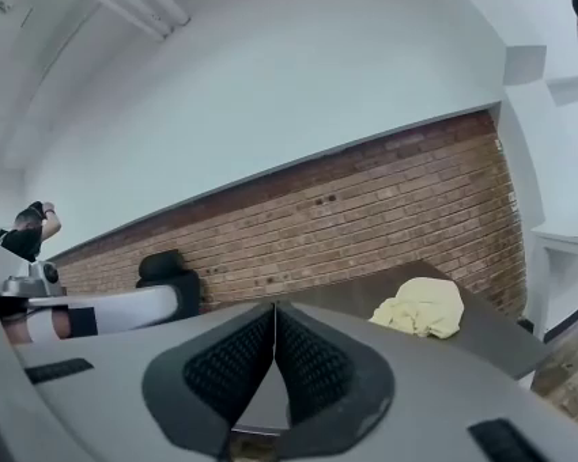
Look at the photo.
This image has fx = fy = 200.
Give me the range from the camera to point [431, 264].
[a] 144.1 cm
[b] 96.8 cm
[b] 96.8 cm

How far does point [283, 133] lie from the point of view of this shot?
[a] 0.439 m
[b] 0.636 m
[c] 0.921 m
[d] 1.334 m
[c] 0.921 m

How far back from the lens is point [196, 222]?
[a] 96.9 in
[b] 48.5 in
[b] 48.5 in

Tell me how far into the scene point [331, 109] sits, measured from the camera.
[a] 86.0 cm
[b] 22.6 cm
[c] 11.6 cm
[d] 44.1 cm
[a] 86.0 cm

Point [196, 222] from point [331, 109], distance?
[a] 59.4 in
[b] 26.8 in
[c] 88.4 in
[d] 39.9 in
[d] 39.9 in

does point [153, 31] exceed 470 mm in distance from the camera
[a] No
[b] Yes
[b] Yes

